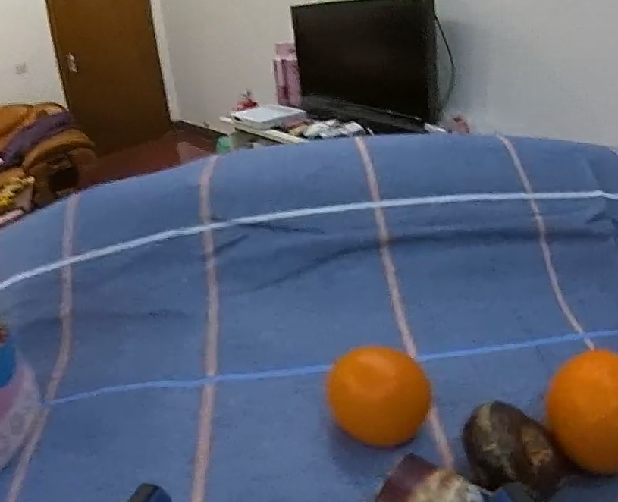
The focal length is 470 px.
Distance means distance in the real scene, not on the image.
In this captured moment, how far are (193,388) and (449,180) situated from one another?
0.17 meters

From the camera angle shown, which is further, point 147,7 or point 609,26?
point 147,7

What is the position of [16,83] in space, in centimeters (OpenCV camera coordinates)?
(-239.9, -156.4, 317.3)

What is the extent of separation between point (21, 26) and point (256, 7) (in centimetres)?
221.0

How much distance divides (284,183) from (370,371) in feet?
0.43

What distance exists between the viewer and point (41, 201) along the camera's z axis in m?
2.68

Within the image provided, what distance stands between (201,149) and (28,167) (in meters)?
1.35

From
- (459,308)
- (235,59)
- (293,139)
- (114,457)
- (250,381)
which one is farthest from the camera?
(235,59)

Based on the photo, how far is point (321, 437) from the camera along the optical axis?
0.536 ft

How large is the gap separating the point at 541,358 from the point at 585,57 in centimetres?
125.7

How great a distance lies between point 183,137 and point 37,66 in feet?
4.97

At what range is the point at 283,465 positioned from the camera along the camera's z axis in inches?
6.02

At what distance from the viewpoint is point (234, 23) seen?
2695mm

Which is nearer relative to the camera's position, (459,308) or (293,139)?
(459,308)

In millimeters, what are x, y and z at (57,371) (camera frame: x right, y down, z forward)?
(-135, 57, 216)

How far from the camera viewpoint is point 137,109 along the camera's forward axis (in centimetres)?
392.9

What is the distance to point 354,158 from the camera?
0.862ft

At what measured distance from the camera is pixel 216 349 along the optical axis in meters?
0.21

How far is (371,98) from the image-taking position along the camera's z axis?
168.8 centimetres

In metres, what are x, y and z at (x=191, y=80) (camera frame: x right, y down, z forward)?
(-0.957, -1.454, 3.611)

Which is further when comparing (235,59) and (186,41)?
(186,41)

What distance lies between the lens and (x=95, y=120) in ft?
12.21

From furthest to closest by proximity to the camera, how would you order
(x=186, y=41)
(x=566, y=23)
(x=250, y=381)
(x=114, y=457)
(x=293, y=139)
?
1. (x=186, y=41)
2. (x=293, y=139)
3. (x=566, y=23)
4. (x=250, y=381)
5. (x=114, y=457)
